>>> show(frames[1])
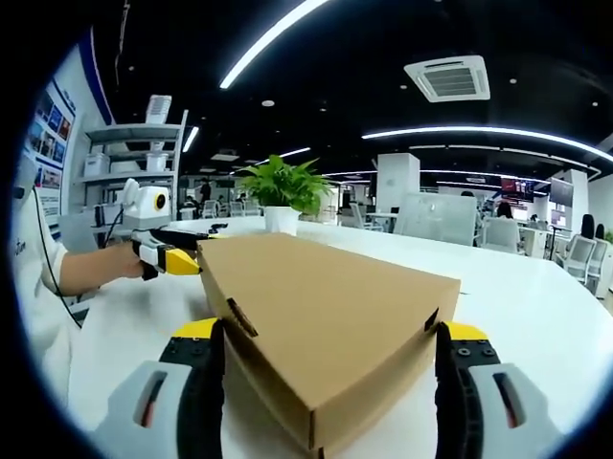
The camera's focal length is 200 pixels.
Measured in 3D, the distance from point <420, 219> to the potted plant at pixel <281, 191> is 73.4cm.
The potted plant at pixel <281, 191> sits 73.2cm from the camera.
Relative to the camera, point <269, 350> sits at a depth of 6.9cm.
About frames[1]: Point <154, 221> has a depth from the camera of 22.8cm.
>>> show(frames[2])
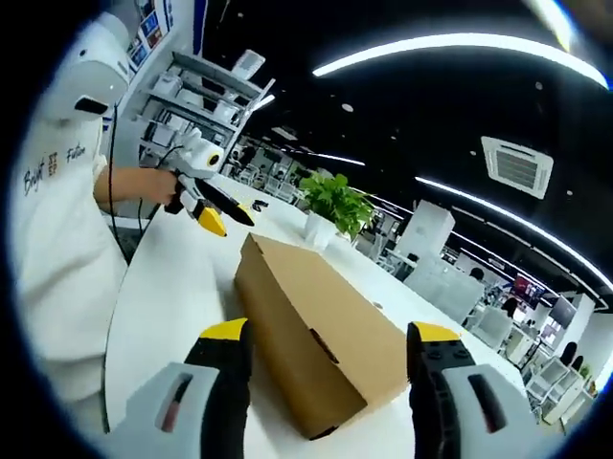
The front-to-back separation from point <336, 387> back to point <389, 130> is 295.2cm.
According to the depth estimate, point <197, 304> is 21.9cm from the camera.
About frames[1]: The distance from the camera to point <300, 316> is 9.3cm.
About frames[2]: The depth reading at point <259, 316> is 22.6cm.
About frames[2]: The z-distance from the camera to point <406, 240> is 511.6cm.
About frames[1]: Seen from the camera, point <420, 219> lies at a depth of 99.2cm.
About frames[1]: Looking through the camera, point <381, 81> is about 207.8cm away.
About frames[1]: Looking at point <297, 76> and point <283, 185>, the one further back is point <297, 76>.
